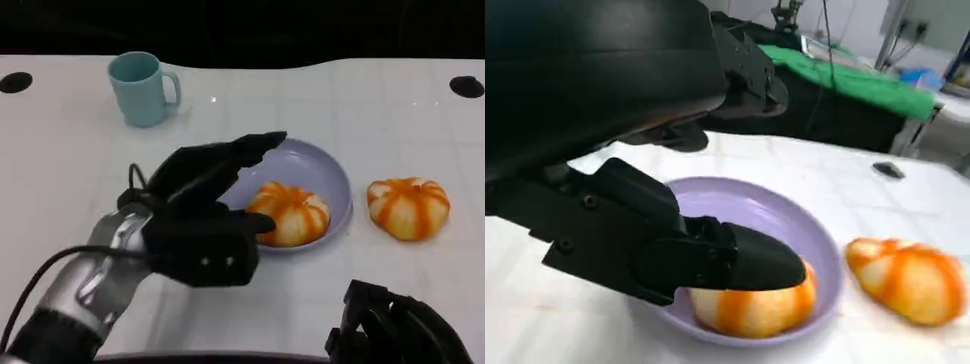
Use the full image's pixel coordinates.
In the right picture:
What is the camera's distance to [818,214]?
14.88 inches

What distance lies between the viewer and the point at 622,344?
19.6cm

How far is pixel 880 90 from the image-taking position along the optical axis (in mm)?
787

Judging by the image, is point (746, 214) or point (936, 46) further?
point (936, 46)

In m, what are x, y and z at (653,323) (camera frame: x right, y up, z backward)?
(-0.056, -0.101, -0.213)

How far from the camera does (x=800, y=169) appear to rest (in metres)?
0.48

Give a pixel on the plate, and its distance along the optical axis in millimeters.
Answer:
[743,209], 343 millimeters

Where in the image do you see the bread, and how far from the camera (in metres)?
[750,307], 0.194 metres

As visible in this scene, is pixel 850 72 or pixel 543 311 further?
pixel 850 72

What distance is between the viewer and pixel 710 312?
201 mm

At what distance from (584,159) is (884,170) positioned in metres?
0.50

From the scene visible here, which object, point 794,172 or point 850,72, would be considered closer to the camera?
point 794,172

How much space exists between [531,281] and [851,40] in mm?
2166

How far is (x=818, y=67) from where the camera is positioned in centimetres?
81.2

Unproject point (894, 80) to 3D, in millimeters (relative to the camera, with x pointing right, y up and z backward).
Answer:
(482, 306, -874)

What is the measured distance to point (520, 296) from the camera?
20.9cm

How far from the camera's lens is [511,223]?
0.26 metres

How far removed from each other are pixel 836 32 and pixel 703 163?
6.112ft

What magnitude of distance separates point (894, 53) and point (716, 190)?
1.36 metres
